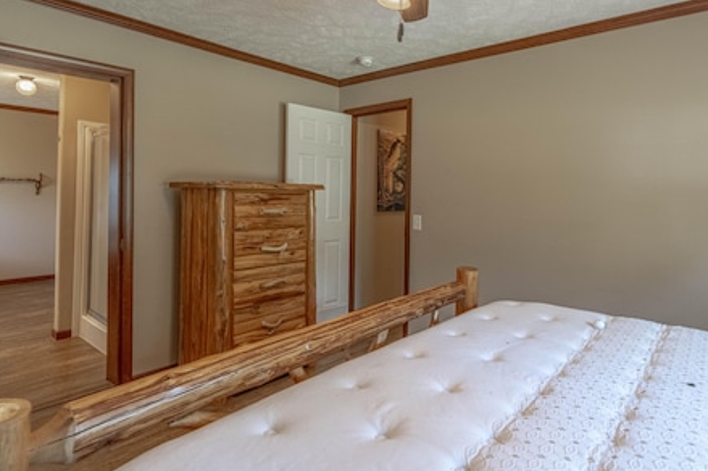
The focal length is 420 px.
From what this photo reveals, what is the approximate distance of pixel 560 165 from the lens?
8.61ft

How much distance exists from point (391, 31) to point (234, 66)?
1.33 meters

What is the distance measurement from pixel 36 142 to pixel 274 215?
5.23 metres

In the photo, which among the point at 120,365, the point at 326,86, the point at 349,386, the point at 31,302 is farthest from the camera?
the point at 31,302

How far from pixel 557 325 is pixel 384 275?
8.96 ft

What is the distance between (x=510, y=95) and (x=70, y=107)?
3.75 m

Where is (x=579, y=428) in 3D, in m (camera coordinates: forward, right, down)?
(0.90, 0.50, 0.42)

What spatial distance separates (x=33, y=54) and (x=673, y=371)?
11.0 ft

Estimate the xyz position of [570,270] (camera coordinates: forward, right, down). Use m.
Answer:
(2.62, 1.44, 0.23)

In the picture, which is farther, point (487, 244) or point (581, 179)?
point (487, 244)

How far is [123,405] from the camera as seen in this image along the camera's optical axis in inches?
38.6

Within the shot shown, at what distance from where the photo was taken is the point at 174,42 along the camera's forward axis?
2.98 metres

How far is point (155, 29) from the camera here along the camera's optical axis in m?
2.84

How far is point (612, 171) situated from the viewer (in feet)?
7.90

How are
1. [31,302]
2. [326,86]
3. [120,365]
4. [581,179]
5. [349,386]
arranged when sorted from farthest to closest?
[31,302] → [326,86] → [120,365] → [581,179] → [349,386]

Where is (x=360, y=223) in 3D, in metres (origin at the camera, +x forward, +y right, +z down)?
(4.19, 0.10, -0.14)

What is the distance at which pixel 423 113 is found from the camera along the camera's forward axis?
11.0ft

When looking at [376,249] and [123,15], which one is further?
[376,249]

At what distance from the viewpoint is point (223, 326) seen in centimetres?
278

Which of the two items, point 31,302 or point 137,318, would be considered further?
point 31,302

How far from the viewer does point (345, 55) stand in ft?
10.5

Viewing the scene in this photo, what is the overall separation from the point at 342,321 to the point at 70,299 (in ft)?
11.6

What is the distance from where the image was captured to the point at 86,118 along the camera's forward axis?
3.81 meters
